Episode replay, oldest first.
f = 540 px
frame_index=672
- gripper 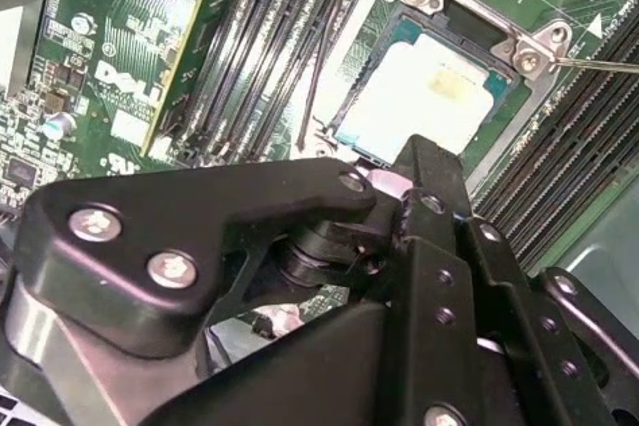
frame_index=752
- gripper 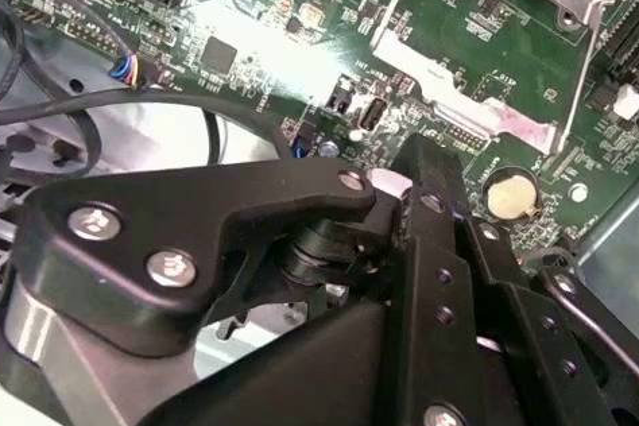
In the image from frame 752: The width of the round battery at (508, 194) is 23 millimeters.
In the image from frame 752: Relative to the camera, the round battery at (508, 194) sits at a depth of 212 millimeters.
